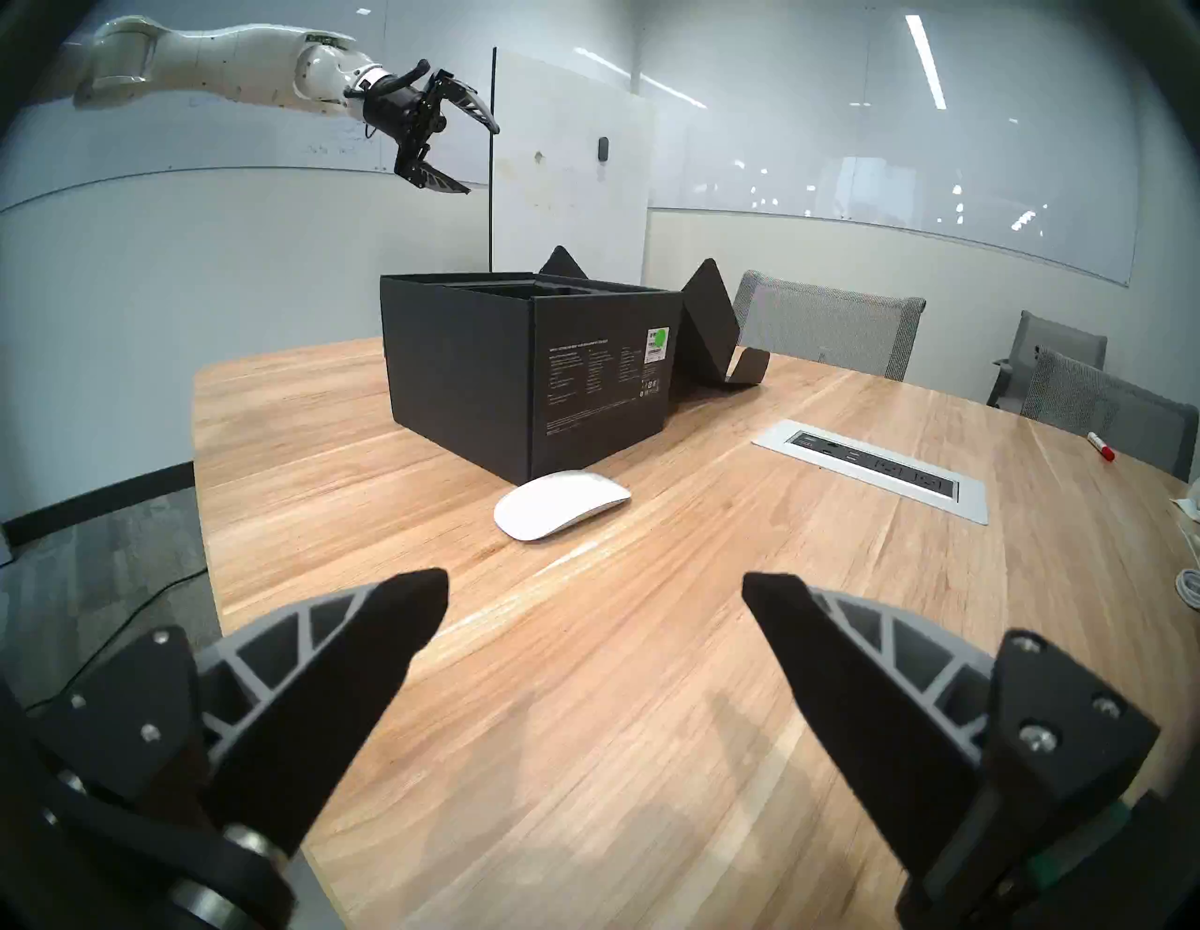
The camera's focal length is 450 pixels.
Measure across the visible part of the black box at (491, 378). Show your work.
True span ≈ 29.5 cm
Edge pixels: (388, 378), (669, 378)
Apparent span = 669 - 388 = 281 px
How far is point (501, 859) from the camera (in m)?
0.14
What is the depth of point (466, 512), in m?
0.34
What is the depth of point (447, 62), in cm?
187.2
